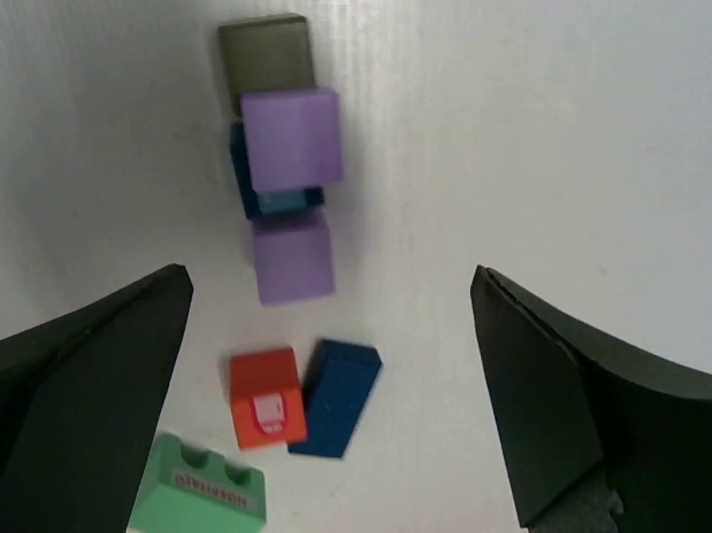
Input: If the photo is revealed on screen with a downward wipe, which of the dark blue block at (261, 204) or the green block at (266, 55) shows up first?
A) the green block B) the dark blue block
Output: A
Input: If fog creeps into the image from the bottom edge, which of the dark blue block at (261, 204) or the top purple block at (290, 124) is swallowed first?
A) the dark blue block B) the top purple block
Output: A
